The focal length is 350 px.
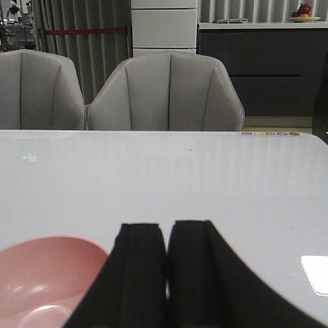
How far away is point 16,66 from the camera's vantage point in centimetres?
118.6

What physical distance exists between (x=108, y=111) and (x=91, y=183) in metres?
0.527

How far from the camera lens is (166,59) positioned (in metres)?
1.172

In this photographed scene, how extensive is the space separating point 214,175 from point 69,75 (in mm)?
702

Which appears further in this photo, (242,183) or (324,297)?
(242,183)

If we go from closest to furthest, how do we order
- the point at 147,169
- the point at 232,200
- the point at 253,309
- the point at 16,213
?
1. the point at 253,309
2. the point at 16,213
3. the point at 232,200
4. the point at 147,169

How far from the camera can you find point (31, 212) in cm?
53.2

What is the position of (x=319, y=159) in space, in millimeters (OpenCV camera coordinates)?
(311, -10, 722)

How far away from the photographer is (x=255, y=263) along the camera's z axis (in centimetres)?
42.4

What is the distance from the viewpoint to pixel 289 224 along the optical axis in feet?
1.643

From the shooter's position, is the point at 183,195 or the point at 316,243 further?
the point at 183,195

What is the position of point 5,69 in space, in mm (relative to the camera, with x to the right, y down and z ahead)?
(-530, -316, 1175)

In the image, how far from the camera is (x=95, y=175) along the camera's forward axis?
0.651 metres

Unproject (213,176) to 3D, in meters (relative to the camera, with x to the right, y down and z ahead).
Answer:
(0.090, 0.023, 0.646)

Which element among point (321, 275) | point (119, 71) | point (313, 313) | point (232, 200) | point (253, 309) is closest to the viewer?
point (253, 309)

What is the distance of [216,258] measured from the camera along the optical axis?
9.3 centimetres

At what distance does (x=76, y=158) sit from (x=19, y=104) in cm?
59.5

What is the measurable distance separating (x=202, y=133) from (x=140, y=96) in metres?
0.359

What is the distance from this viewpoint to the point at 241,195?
579 mm

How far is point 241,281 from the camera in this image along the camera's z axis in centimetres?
8.4

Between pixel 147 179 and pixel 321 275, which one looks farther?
pixel 147 179

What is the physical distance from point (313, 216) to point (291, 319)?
488mm

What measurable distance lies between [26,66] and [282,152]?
88.5 cm
